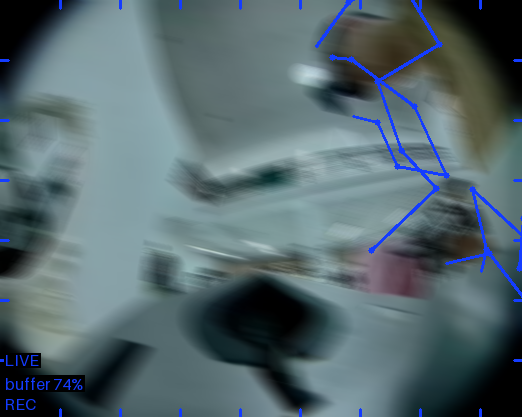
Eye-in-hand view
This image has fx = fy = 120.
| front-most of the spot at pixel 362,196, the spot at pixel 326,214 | The spot at pixel 362,196. |
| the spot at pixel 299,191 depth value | 2.4 metres. |
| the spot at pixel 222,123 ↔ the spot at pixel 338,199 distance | 4.5 metres. |
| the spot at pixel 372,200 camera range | 2.5 metres. |
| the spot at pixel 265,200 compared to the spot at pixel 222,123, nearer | The spot at pixel 265,200. |
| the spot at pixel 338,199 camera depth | 2.2 metres. |
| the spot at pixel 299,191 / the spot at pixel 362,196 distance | 1.3 metres. |
